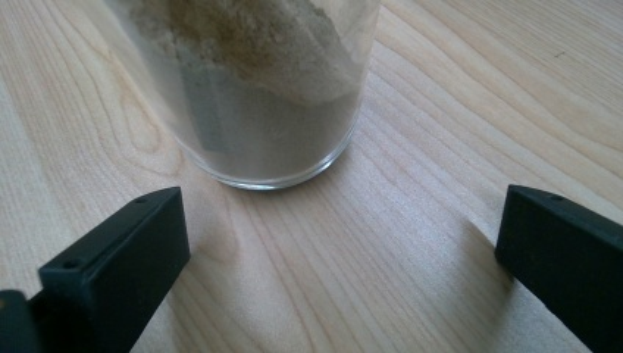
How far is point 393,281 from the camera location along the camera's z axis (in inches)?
4.85

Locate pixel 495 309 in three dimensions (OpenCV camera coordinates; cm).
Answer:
(6.9, 5.0, 11.9)

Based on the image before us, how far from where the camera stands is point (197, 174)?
0.475ft

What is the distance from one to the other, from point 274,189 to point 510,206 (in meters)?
0.09

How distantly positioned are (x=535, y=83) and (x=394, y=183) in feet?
0.33

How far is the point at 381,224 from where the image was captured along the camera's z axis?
0.13 meters

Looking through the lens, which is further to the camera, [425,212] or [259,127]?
[425,212]

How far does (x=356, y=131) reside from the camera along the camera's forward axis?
156 mm

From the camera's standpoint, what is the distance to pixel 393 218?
0.443ft

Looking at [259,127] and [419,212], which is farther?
[419,212]

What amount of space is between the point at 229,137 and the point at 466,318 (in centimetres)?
10.6

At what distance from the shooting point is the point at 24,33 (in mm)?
185

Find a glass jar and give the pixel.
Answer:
(257, 81)

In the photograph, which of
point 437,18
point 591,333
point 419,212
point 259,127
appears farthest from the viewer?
point 437,18

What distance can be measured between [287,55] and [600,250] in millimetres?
80

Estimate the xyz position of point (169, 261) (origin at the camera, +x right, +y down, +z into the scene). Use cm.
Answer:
(-3.7, 2.2, 8.4)

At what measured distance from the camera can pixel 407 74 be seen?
0.566 ft

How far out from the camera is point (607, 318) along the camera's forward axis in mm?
64
